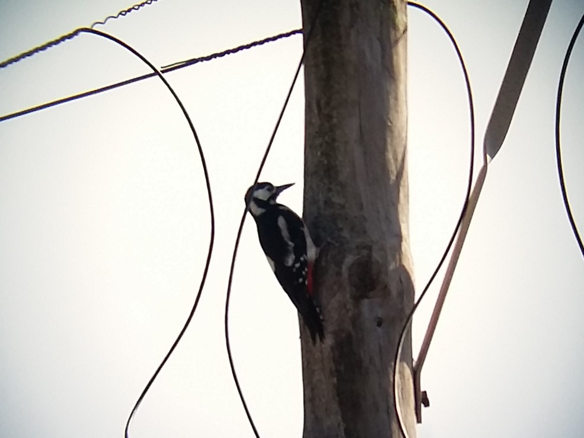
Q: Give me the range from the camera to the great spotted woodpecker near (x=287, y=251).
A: Roughly 1.007 meters.
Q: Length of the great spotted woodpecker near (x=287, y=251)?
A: I'd guess 0.210 meters.
